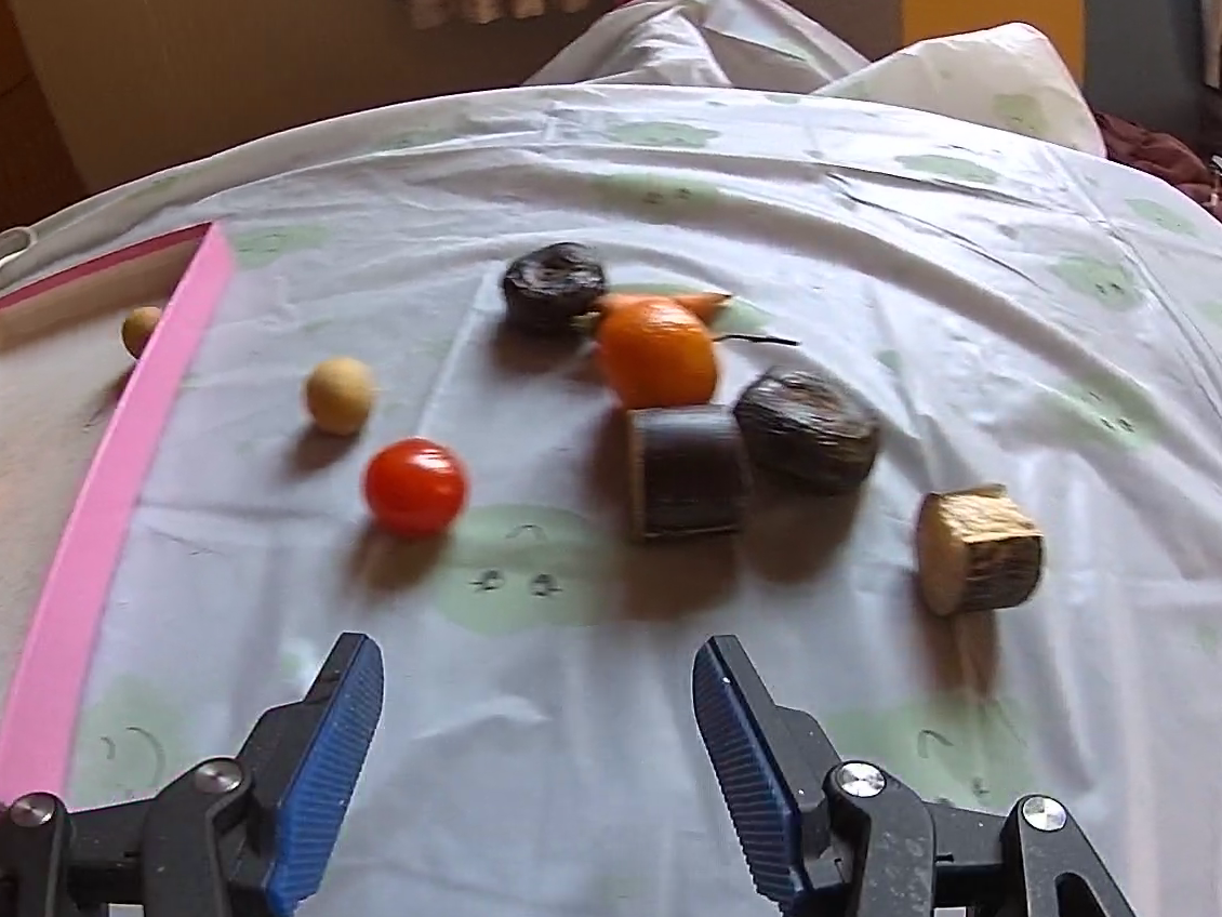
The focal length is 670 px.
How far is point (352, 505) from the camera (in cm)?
20.7
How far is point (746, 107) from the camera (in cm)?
39.4
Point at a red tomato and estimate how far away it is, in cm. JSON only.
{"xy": [414, 484], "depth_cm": 18.4}
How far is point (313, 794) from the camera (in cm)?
7.8
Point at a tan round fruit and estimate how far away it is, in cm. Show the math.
Pixel: (339, 394)
Endpoints: (340, 357), (340, 437)
Size in pixels = 437 − 357 = 80 px
True size ≈ 2.8 cm
Distance = focal length × true size / size in pixels = 670 × 2.8 / 80 = 23.4 cm
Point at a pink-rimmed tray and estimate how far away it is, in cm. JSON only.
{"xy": [107, 537], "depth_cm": 19.4}
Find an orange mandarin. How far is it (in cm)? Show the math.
Pixel: (658, 350)
Endpoints: (595, 354), (714, 347)
Size in pixels = √((714 − 595)² + (354 − 347)²) = 119 px
True size ≈ 3.7 cm
Distance = focal length × true size / size in pixels = 670 × 3.7 / 119 = 20.8 cm
